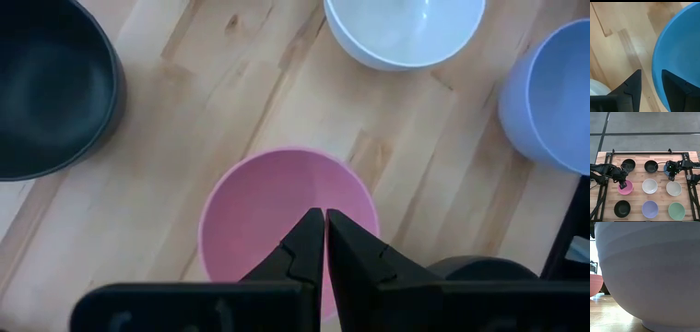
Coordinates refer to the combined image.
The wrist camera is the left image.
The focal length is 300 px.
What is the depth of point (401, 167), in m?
0.331
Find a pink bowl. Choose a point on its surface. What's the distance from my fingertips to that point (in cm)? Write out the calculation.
Where the fingertips would meet: pixel (325, 221), depth ≈ 11.0 cm
Pink bowl: pixel (268, 212), depth ≈ 30.9 cm
Ahead = object depth - fingertip depth = 30.9 - 11.0 = 19.9 cm
Right of the fingertips ≈ -4.0 cm
Down from the fingertips ≈ 2.6 cm
Distance = √(ahead² + right² + down²) = √(19.9² + (-4.0)² + 2.6²) = 20.5 cm
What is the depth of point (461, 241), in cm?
33.9
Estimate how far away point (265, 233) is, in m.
0.309
